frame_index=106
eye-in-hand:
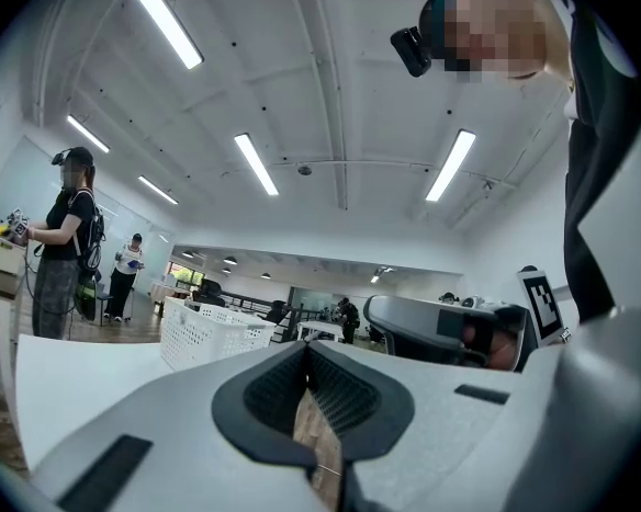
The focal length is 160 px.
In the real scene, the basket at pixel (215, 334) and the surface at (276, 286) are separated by 5.20 meters, point to point.
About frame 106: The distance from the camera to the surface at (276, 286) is 5.32 meters.
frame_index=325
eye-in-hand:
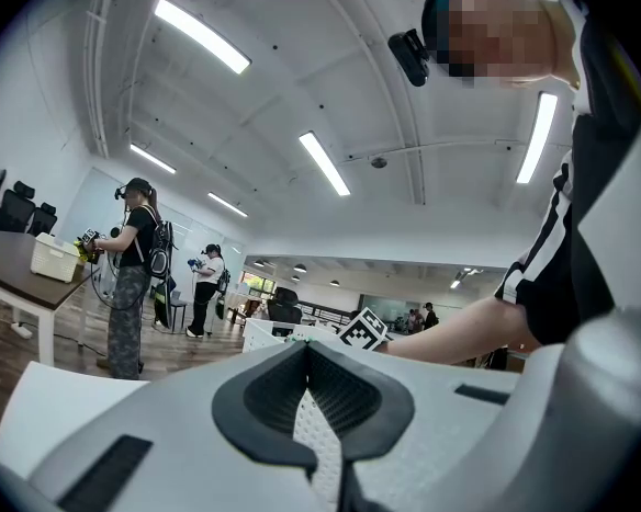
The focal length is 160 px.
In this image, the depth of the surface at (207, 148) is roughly 3.06 meters.
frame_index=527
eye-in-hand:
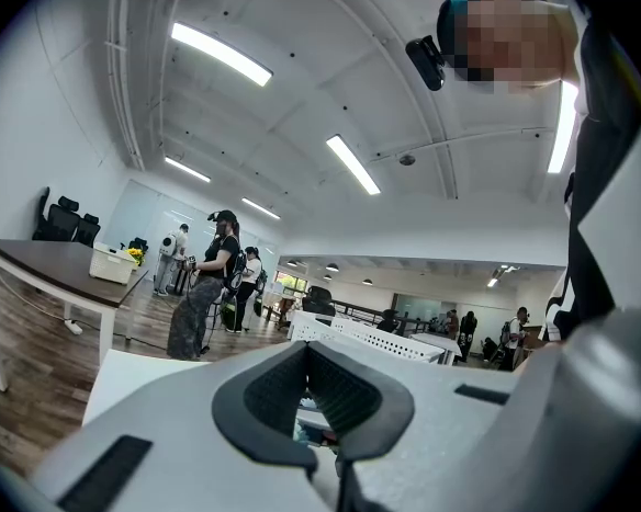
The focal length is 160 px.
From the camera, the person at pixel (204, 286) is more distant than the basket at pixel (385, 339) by 0.77 meters.
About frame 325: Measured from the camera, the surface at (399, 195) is 3.41 meters away.
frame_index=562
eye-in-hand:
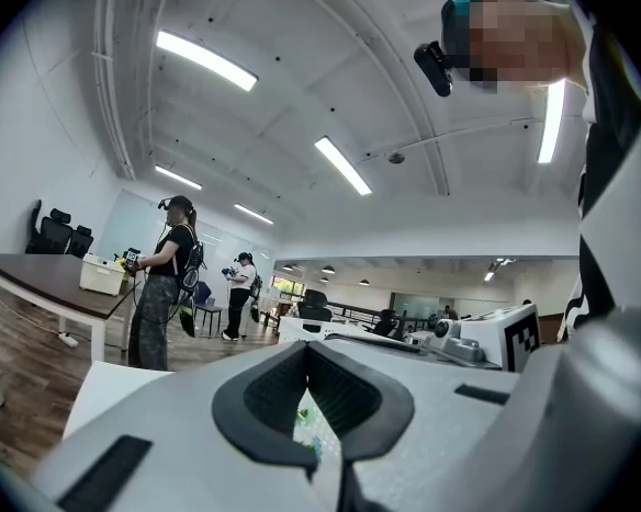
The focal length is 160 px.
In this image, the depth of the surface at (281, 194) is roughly 4.74 meters.
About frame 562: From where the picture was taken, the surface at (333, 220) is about 4.70 meters away.
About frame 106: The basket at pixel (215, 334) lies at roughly 0.33 meters from the camera.
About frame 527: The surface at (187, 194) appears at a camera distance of 3.82 meters.
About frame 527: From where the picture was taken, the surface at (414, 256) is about 3.10 meters away.
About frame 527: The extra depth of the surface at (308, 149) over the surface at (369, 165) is 0.83 meters.
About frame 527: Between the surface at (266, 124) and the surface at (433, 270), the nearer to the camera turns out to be the surface at (266, 124).
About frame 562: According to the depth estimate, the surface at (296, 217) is 5.56 meters from the camera.
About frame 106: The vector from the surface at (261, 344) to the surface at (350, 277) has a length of 5.47 meters.
